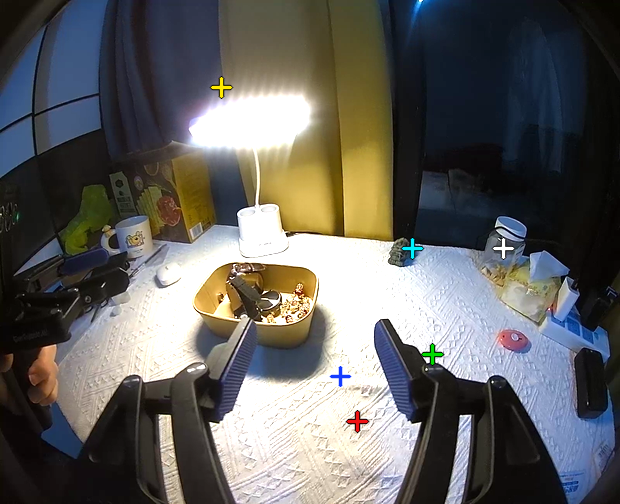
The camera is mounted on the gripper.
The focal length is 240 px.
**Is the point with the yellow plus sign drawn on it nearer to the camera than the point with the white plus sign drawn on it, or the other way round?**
The point with the white plus sign drawn on it

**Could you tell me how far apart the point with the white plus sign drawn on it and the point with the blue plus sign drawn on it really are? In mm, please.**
348 mm

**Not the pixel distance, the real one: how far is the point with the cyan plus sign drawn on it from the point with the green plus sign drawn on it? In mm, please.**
261 mm

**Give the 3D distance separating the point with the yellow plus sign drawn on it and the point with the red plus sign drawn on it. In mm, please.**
668 mm

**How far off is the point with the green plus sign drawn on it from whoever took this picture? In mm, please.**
258 mm

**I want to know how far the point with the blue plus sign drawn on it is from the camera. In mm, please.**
249 mm

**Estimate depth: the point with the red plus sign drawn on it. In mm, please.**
201 mm

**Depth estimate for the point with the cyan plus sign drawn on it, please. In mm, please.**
468 mm

